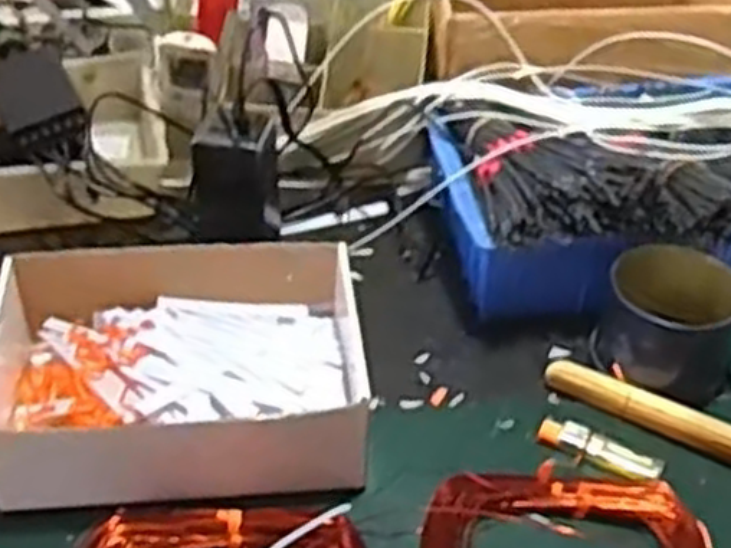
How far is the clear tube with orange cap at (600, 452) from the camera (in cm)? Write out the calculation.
Endpoints: (540, 424), (659, 478)
Real size ≈ 9.1 cm
Size in the image = √((659 - 540)² + (478 - 424)²) = 131 px
Focal length ≈ 1050 px
Depth = focal length × real size / size in the image = 1050 × 9.1 / 131 = 72.9 cm
